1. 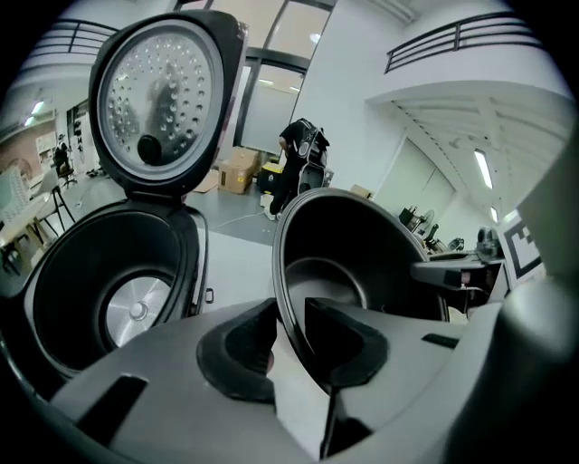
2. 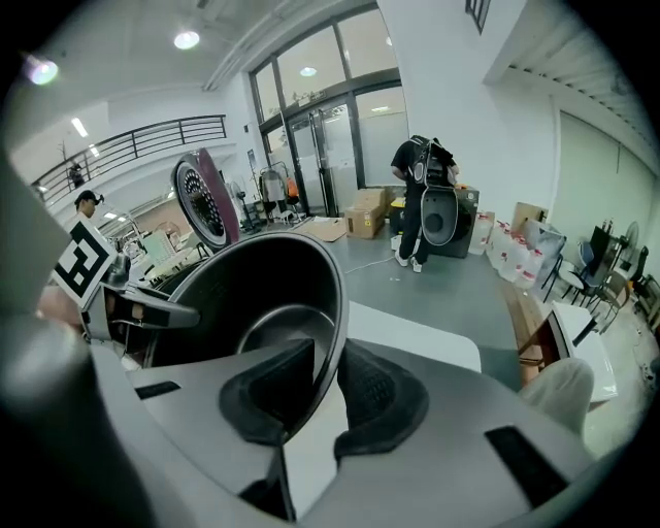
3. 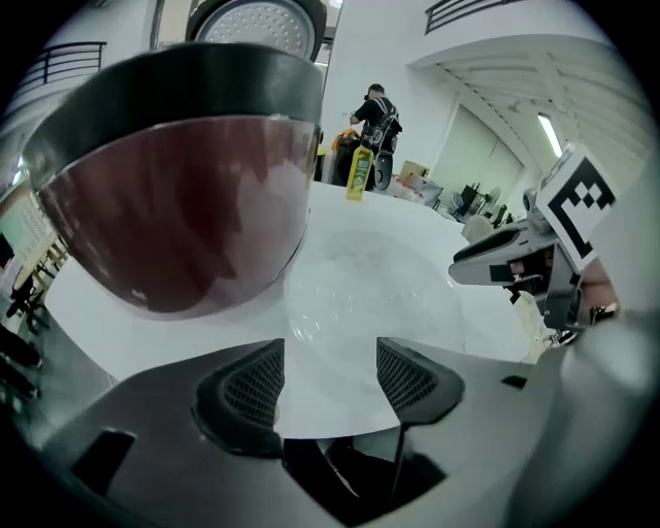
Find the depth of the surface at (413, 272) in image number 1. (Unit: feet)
The camera is 0.5 feet from the surface at (413, 272) in image number 1.
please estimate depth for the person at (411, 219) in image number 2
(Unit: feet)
The depth is 4.4 feet.
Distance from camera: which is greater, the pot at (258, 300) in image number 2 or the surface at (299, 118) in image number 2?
The surface at (299, 118) in image number 2, it's more distant.
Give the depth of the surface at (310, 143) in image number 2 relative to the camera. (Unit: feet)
Approximately 9.4 feet.
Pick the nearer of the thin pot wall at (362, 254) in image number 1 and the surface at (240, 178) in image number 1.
The nearer one is the thin pot wall at (362, 254) in image number 1.
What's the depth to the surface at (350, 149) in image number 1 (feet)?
7.7 feet or so.
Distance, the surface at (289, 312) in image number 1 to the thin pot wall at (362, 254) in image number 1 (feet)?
Looks like 0.5 feet.
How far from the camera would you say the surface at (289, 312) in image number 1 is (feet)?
Roughly 0.3 feet.
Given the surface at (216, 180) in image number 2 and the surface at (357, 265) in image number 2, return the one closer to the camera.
The surface at (216, 180) in image number 2, by the look of it.
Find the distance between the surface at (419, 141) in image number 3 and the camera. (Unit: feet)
The camera is 7.3 feet from the surface at (419, 141) in image number 3.
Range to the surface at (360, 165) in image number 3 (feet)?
Close to 1.2 feet.
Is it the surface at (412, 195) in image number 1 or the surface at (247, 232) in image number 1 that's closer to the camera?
Should be the surface at (247, 232) in image number 1.
